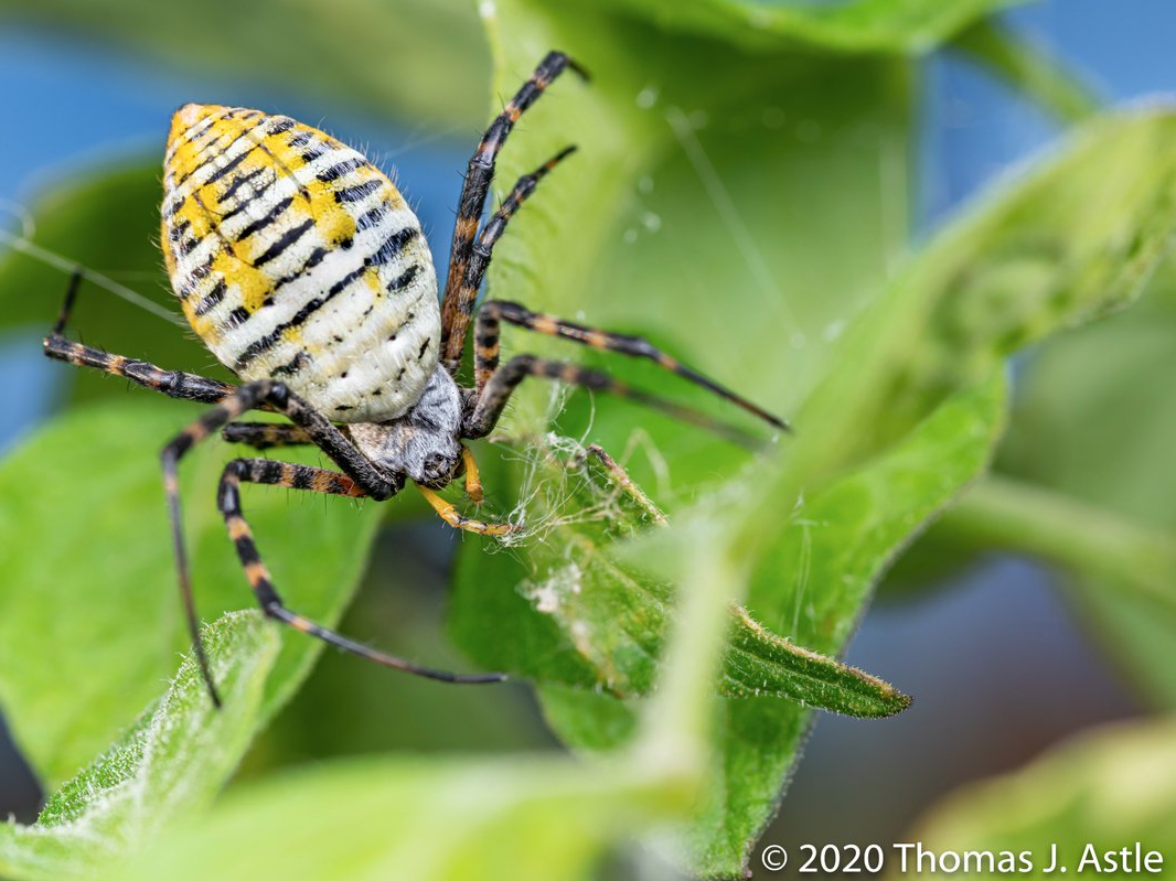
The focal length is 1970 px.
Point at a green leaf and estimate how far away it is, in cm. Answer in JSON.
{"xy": [619, 602], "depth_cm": 7.5}
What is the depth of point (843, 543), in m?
0.079
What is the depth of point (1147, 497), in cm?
10.8
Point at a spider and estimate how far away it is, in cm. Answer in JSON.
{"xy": [341, 326], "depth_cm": 10.3}
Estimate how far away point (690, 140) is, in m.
0.098
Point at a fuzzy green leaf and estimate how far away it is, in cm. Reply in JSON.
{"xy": [117, 575], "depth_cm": 9.6}
